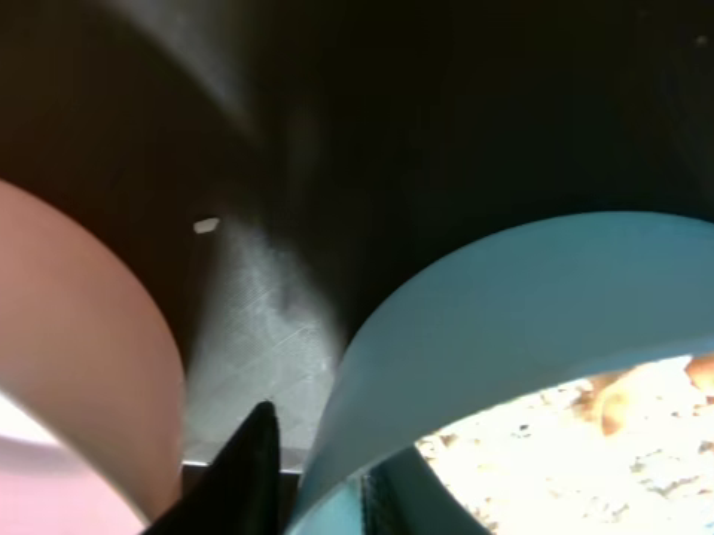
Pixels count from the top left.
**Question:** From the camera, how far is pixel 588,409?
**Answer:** approximately 10.2 centimetres

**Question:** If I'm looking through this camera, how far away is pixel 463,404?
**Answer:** approximately 6.3 centimetres

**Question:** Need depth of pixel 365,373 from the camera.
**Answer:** approximately 8.4 centimetres

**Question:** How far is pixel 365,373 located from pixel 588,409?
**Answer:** approximately 5.0 centimetres

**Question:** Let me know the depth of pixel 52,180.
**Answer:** approximately 8.7 centimetres

